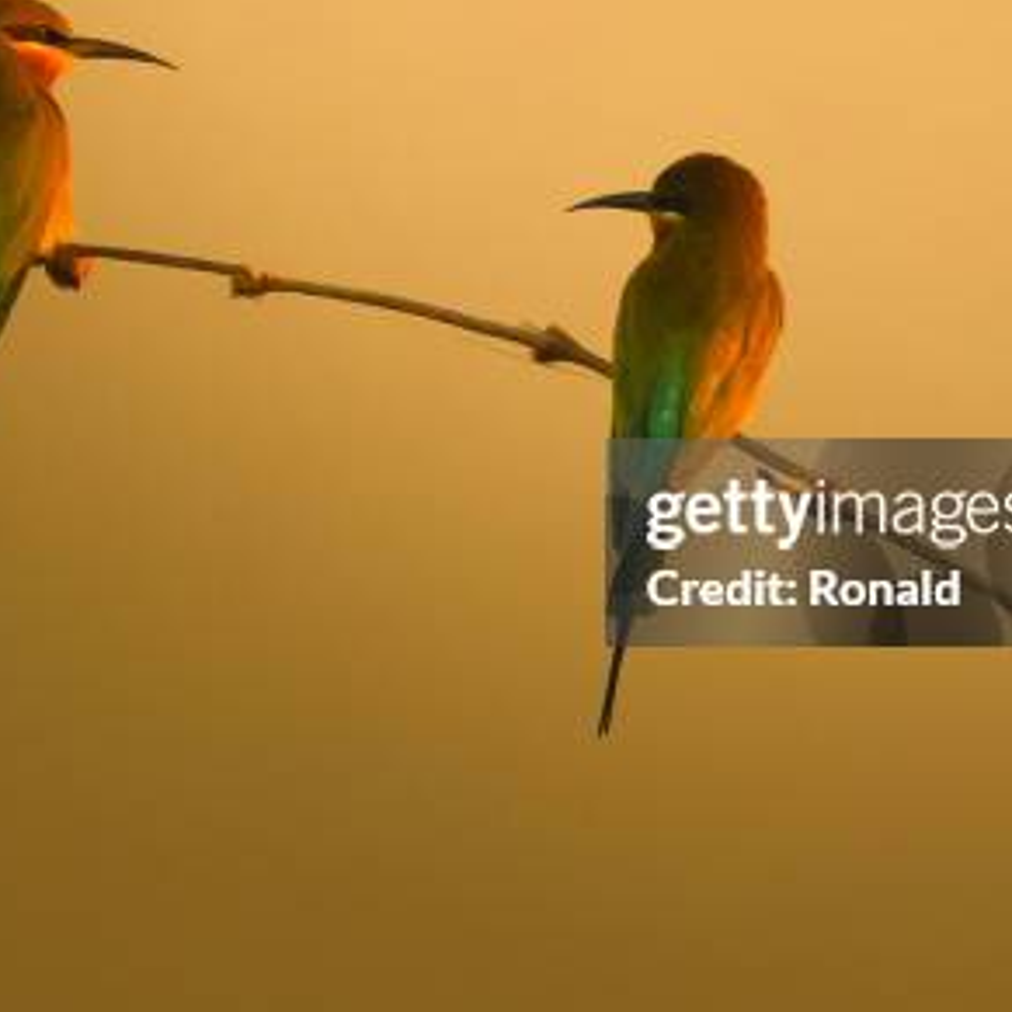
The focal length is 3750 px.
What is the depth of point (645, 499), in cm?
129.8
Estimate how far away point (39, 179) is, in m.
1.348
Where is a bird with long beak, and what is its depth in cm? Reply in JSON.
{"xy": [683, 349], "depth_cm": 133.6}
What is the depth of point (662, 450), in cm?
134.1
